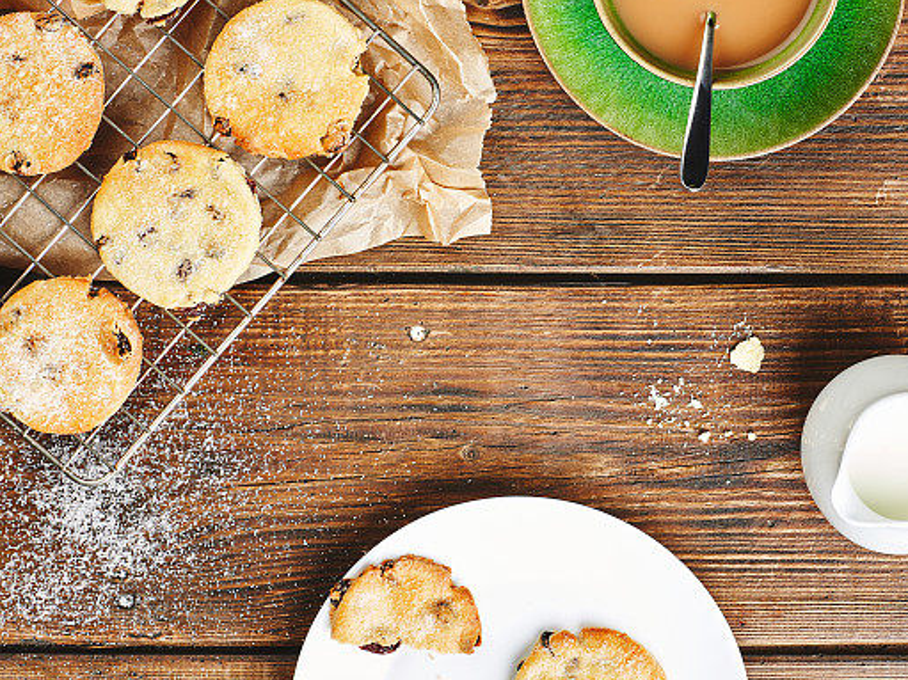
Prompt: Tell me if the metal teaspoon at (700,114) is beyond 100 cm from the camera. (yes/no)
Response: no

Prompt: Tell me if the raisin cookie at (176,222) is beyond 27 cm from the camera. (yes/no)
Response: yes

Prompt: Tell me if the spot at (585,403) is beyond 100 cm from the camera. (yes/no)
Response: no

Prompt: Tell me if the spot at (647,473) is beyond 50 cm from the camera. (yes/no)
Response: yes

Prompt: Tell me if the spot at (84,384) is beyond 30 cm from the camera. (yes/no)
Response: yes

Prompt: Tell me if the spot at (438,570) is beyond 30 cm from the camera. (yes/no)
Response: yes

